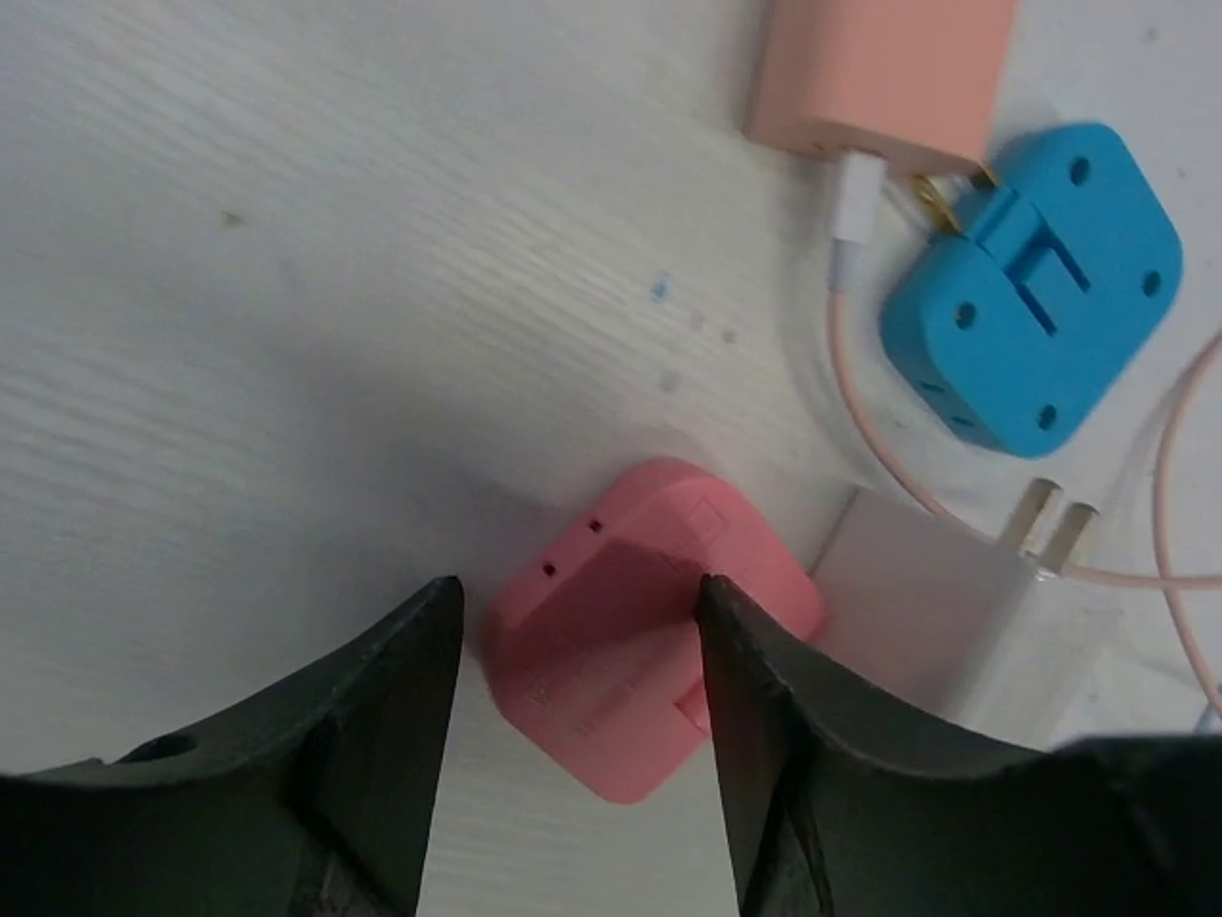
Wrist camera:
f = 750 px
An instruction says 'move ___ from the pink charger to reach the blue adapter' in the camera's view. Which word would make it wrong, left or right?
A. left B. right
A. left
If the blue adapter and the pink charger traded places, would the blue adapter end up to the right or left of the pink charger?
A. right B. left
B. left
